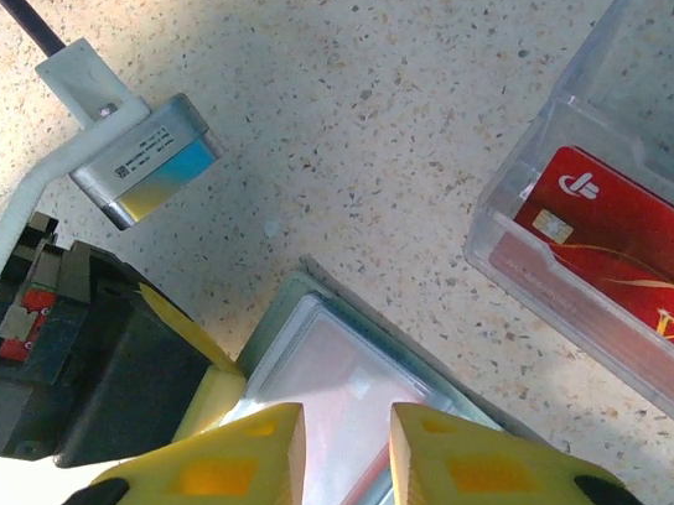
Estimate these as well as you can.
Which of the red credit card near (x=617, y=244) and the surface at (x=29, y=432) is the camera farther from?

The surface at (x=29, y=432)

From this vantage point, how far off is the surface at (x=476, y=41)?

18.6 cm

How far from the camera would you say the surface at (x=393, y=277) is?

19.6 cm

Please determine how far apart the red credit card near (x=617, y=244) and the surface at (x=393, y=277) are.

8.4 cm

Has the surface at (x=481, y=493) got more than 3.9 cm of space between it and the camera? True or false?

True

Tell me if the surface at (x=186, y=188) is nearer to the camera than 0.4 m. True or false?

True

